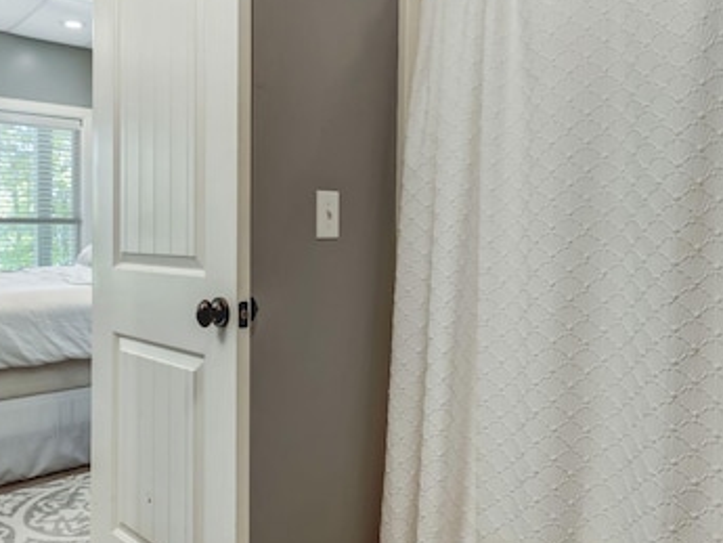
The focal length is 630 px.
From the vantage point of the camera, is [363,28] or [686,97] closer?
[686,97]

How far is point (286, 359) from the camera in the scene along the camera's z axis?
155 centimetres

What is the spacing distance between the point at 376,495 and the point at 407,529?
0.15m

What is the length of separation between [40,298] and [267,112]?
1.98m

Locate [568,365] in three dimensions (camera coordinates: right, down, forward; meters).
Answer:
(0.46, 0.21, 1.41)

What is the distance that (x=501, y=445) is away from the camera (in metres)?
1.51

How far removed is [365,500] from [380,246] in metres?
0.71

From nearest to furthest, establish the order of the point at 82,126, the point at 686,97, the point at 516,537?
the point at 686,97, the point at 516,537, the point at 82,126

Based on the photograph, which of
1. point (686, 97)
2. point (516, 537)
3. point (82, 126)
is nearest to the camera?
point (686, 97)

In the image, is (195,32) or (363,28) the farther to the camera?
(363,28)

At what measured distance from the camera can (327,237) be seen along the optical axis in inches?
63.8

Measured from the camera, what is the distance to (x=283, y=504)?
157 centimetres

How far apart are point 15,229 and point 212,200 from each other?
464 cm

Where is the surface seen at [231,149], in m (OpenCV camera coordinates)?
(-0.28, -0.26, 1.31)

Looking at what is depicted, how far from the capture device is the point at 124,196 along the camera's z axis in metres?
1.69

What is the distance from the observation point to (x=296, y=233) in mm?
1551

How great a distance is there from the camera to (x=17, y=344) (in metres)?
2.74

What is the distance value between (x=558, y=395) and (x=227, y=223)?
822 mm

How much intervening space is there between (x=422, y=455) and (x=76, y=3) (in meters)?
4.15

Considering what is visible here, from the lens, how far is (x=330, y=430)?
5.49ft

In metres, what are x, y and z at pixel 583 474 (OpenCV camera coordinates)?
(0.48, 0.44, 1.40)

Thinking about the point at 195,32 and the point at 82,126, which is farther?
the point at 82,126

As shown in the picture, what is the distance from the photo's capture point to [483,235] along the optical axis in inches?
60.9
